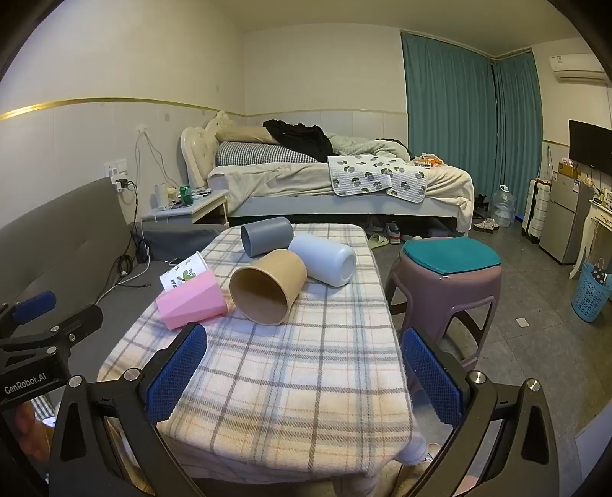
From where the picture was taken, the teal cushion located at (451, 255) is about 54 centimeters away.
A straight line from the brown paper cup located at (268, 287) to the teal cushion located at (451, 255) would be 48 centimeters long.
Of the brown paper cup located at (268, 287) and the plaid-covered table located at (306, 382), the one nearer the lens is the plaid-covered table.
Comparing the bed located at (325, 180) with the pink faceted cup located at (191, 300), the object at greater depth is the bed.
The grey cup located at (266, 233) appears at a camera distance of 48 centimeters.
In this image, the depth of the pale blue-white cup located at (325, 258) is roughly 36 centimeters.
